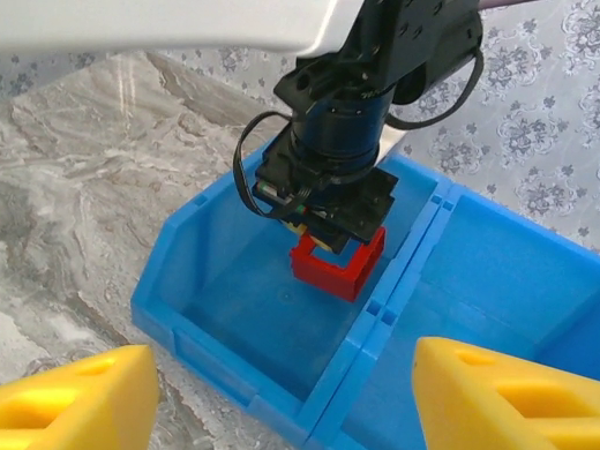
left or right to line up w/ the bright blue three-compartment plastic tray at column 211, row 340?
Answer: left
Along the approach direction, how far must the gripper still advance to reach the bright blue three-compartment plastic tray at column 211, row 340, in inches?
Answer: 6.5in
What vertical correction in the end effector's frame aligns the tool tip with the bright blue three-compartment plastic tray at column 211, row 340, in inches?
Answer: 6.0in down
